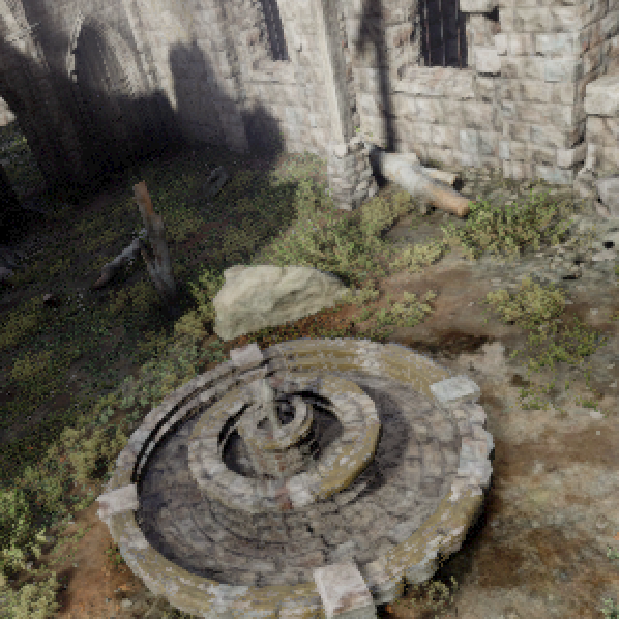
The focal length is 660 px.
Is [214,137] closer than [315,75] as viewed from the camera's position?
No

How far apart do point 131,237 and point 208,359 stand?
738 cm

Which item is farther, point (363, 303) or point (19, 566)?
point (363, 303)

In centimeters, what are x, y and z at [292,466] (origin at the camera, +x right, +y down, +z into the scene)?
(-20, 165, 677)

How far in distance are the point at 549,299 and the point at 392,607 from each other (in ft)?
15.5

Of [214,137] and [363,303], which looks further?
[214,137]

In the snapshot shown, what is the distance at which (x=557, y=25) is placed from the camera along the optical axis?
36.0 feet

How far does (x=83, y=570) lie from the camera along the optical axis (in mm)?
6875

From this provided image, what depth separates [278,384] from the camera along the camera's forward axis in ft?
25.5

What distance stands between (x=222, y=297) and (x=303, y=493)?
15.5 ft

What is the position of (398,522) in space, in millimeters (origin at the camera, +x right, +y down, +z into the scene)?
(798, 2027, 6239)

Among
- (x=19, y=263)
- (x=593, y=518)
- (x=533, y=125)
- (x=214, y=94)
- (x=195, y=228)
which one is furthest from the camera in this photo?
(x=214, y=94)

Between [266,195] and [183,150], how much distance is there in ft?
30.1

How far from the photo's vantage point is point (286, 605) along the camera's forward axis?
546 cm

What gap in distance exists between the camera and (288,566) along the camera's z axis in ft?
19.6

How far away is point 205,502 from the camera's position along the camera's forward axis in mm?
6873

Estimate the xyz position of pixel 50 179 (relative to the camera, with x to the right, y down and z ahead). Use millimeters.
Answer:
(-8526, -4191, 21255)

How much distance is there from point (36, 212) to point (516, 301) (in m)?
16.8

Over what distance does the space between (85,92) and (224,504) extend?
18808 millimetres

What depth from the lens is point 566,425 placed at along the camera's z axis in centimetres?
726

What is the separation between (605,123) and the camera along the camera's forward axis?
11.4m

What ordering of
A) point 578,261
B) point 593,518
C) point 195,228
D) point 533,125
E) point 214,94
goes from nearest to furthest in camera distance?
point 593,518 → point 578,261 → point 533,125 → point 195,228 → point 214,94

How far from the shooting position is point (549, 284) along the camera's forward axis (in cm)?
940
